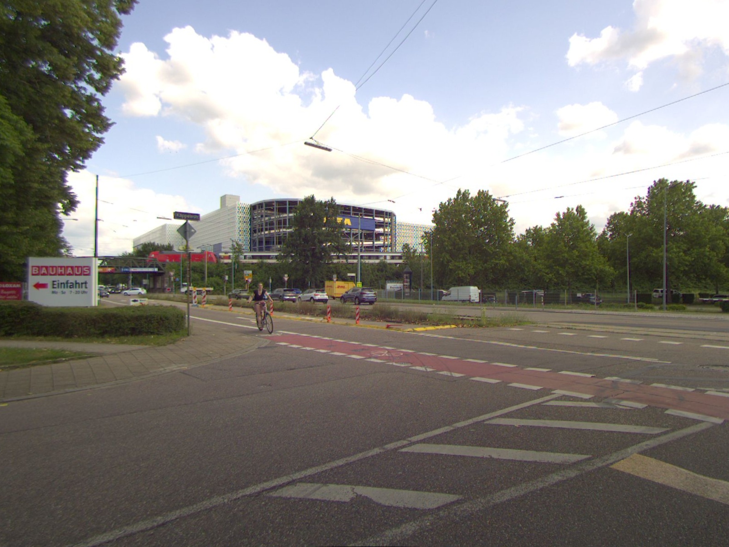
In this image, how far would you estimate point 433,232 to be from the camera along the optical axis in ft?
213

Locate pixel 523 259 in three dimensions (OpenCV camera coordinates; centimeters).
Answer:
(2292, -190, 6440)

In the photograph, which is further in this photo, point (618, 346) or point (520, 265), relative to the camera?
point (520, 265)

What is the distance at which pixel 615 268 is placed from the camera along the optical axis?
6595 cm

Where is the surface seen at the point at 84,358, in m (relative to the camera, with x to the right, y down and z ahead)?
(-5.58, 1.64, 9.03)

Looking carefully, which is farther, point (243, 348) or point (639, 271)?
point (639, 271)

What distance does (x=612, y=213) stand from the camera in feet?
255

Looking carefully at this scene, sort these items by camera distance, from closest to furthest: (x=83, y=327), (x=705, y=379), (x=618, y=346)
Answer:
(x=705, y=379)
(x=618, y=346)
(x=83, y=327)

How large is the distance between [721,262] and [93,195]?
76.6m

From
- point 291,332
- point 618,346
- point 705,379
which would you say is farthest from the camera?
point 291,332

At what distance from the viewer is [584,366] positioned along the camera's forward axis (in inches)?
318

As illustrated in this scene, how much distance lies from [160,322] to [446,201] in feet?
180

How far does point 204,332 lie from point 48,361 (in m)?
5.58

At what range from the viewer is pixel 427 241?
69.1 meters

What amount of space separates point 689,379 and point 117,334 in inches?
500

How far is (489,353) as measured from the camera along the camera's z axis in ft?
32.7

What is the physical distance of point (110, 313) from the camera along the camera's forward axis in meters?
12.4

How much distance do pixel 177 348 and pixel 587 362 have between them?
29.6ft

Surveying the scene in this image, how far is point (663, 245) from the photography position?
2445 inches

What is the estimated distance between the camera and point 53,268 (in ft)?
62.6

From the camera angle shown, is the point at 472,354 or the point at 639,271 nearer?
the point at 472,354

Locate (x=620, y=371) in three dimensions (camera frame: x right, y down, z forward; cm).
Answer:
(434, 159, 754)

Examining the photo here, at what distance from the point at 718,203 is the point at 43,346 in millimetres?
94524
